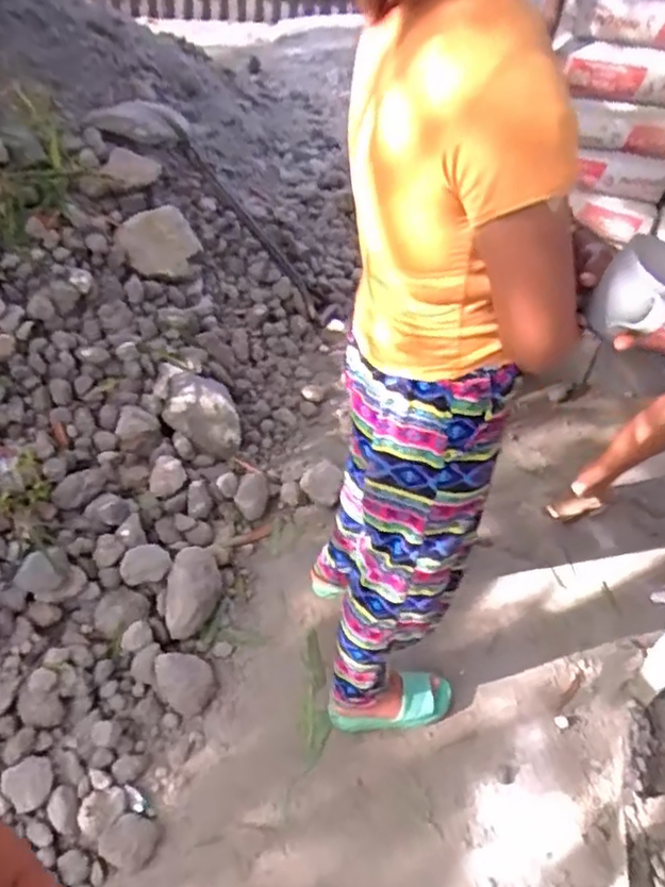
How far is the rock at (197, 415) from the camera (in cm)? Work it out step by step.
Edges: (202, 376), (202, 453)
Actual size ~ 20.2 cm
Size in the image = 453 - 376 = 77 px
Focal length ~ 720 px
Depth = focal length * actual size / size in the image = 720 * 20.2 / 77 = 188.9 cm
